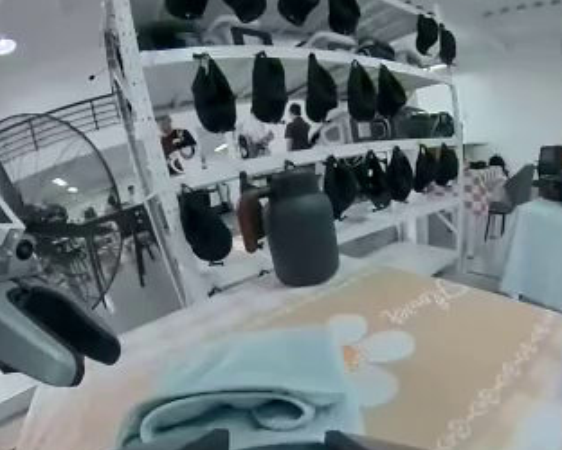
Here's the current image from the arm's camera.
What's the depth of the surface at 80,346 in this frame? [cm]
around 18.1 centimetres
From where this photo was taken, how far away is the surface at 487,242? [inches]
around 96.6 inches
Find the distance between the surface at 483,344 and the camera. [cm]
around 25.1 centimetres
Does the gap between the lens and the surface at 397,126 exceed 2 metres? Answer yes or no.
no
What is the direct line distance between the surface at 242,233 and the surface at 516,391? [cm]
around 46.1 centimetres
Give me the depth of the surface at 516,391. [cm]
around 17.5 centimetres
